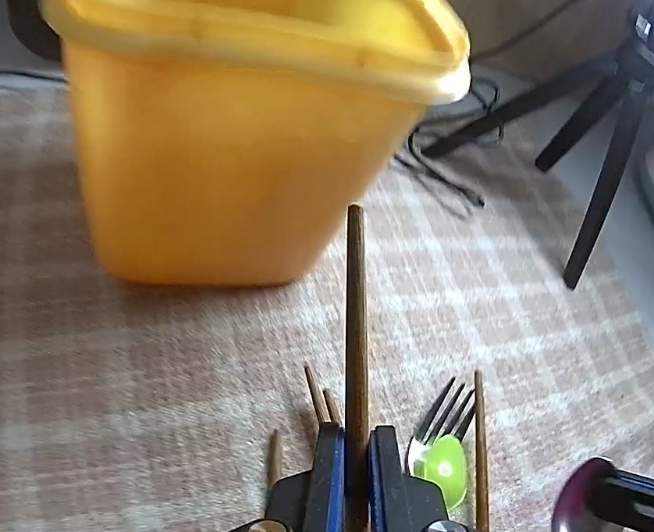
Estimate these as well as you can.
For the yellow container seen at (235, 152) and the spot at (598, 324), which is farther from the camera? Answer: The spot at (598, 324)
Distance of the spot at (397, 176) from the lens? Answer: Approximately 33.1cm
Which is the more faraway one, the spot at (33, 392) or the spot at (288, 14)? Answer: The spot at (288, 14)
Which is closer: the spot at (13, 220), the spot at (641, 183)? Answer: The spot at (13, 220)
